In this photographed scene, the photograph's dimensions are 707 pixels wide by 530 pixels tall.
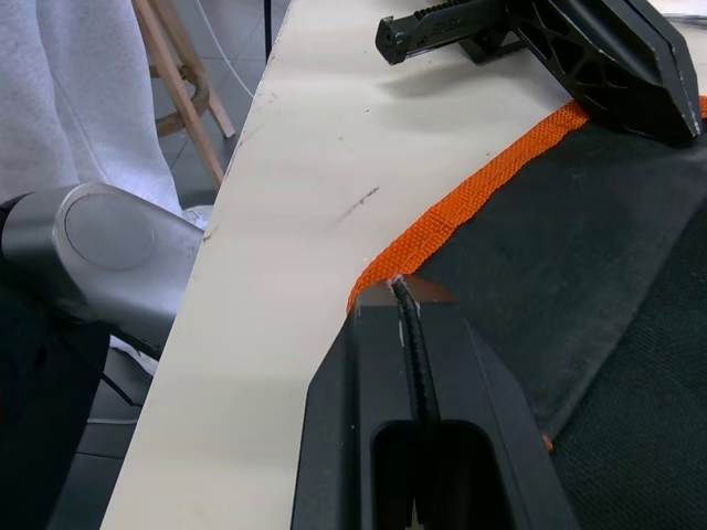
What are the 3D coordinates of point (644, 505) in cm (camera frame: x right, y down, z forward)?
(5.2, 4.4, 7.5)

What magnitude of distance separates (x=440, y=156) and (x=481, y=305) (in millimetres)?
51

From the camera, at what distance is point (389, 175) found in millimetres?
123

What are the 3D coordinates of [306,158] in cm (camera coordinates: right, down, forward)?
(-1.3, -2.9, 12.4)

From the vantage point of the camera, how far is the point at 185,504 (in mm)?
69

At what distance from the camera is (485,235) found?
0.364ft

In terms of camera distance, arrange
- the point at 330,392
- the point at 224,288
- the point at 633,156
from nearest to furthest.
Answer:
the point at 330,392
the point at 224,288
the point at 633,156

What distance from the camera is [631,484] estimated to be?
77 millimetres

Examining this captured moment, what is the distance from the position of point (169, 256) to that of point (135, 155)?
2.004ft

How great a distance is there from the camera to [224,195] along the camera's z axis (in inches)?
4.50

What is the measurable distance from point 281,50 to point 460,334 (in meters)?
0.13

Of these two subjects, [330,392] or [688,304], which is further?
[688,304]

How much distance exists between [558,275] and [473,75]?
8.6 cm

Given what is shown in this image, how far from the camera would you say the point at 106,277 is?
0.884 feet

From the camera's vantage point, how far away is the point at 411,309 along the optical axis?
0.08m

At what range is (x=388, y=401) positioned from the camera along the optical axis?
0.197ft

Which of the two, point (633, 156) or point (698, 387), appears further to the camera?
point (633, 156)

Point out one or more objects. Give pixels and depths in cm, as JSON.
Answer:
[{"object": "orange edging", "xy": [411, 250], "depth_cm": 10.7}]
